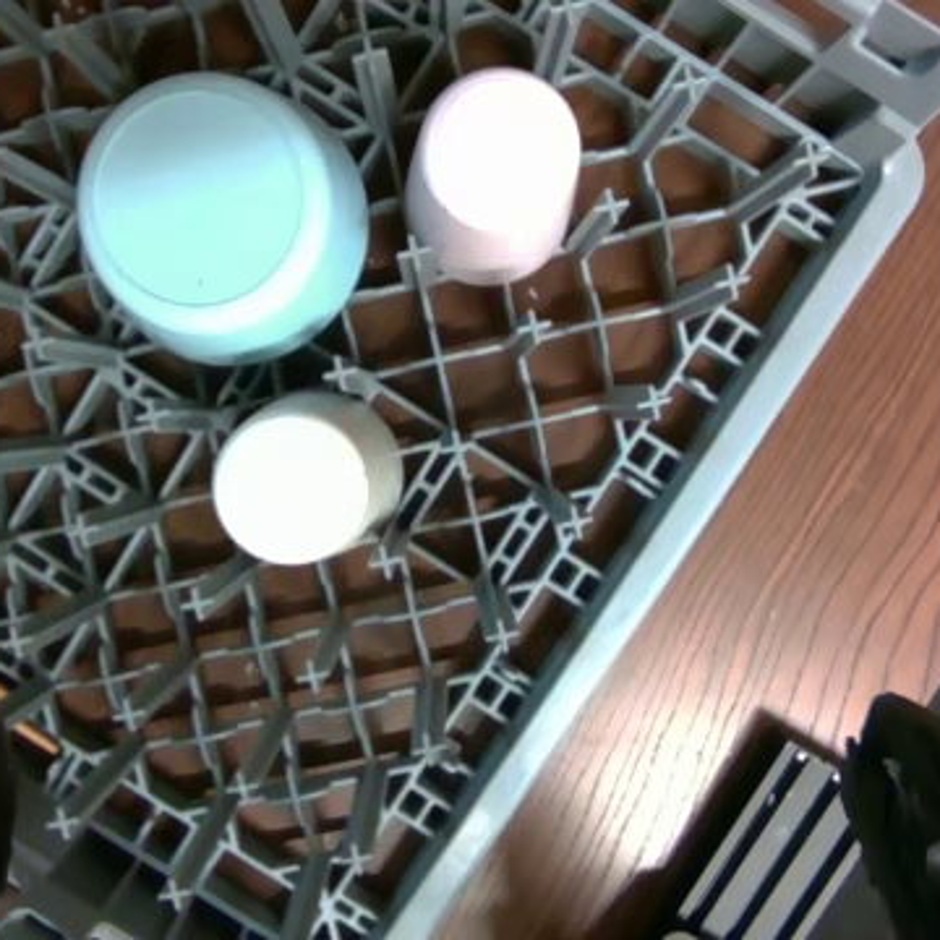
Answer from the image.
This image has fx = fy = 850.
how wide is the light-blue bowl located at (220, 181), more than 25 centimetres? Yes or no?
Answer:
no
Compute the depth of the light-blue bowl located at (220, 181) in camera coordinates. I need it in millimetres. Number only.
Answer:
318
